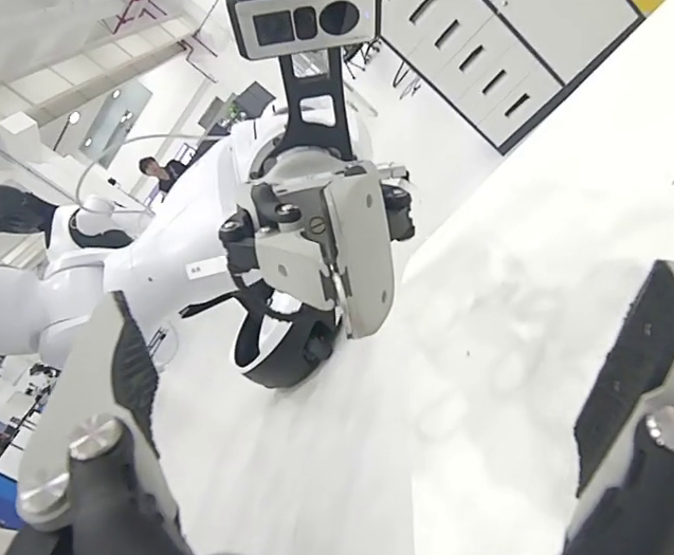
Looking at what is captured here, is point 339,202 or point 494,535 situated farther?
point 494,535

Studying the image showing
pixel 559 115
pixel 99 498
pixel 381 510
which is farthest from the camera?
pixel 559 115

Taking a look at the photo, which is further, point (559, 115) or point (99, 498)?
point (559, 115)

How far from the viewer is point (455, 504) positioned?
294 millimetres

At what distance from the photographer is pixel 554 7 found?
184.7cm

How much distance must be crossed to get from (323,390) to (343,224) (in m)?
0.418

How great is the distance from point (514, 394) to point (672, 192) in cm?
14.9

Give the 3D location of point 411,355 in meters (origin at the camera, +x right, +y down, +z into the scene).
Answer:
(0.068, 0.066, 0.439)

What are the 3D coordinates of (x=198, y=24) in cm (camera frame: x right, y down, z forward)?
(-144.9, -271.7, 529.8)

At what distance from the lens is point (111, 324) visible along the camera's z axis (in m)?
0.110

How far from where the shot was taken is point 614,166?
0.342m

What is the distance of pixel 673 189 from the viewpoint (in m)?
0.282

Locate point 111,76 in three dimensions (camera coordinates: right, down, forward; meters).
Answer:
(-2.369, -2.155, 5.300)

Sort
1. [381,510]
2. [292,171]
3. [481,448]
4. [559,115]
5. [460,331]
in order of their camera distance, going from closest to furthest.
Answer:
[292,171] < [481,448] < [381,510] < [460,331] < [559,115]

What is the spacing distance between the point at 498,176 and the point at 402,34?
67.19 inches

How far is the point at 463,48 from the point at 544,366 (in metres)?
1.967

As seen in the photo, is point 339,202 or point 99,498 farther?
point 339,202

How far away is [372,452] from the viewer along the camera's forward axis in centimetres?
40.4

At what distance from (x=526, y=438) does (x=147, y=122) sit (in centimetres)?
557.3

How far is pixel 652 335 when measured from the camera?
0.277ft

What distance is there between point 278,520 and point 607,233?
1.260ft

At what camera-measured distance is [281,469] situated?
1.797ft

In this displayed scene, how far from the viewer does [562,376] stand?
27.7cm
